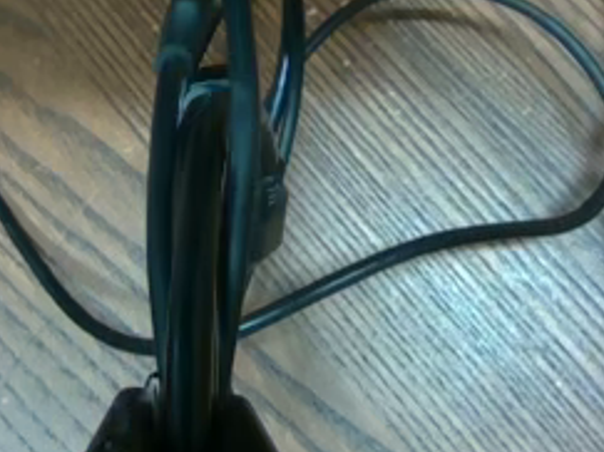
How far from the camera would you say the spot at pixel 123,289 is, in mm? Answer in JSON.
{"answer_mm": 246}
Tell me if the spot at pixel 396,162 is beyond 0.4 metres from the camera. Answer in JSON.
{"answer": false}
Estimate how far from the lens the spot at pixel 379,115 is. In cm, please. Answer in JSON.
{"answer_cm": 25.3}
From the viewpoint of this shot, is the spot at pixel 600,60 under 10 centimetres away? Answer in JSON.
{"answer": false}
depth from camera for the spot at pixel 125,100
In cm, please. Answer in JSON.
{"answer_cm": 25.4}
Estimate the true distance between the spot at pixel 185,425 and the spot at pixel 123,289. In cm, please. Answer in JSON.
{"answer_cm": 16.7}
